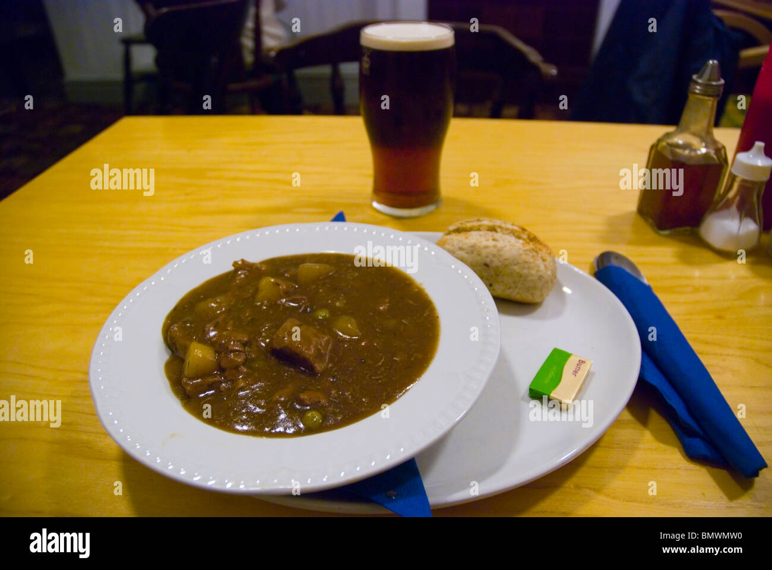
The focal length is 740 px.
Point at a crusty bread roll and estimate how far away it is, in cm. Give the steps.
Position in the image: (503, 258)
Edges: (449, 227), (553, 285)
Size in the image = sqrt((553 - 449)^2 + (285 - 227)^2) = 119 px
Real size: about 8.0 cm
Distance = focal length * real size / size in the image = 740 * 8.0 / 119 = 49.7 cm
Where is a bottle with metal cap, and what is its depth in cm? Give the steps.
Position in the image: (686, 161)
Edges: (664, 233), (717, 61)
Size in the image = sqrt((717 - 664)^2 + (233 - 61)^2) = 180 px
Real size: about 13.8 cm
Distance = focal length * real size / size in the image = 740 * 13.8 / 180 = 56.7 cm
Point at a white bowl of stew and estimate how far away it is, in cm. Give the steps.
Position in the image: (293, 358)
Edges: (92, 392), (497, 321)
Size in the image = sqrt((497 - 92)^2 + (392 - 321)^2) = 411 px
Real size: about 22.5 cm
Distance = focal length * real size / size in the image = 740 * 22.5 / 411 = 40.5 cm
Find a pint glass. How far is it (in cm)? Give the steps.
Position in the image: (407, 111)
Edges: (405, 216), (407, 22)
Size in the image = sqrt((407 - 405)^2 + (216 - 22)^2) = 194 px
Real size: about 15.5 cm
Distance = focal length * real size / size in the image = 740 * 15.5 / 194 = 59.1 cm
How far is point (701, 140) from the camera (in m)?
0.566
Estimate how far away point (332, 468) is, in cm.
34.8
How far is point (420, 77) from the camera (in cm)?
57.2
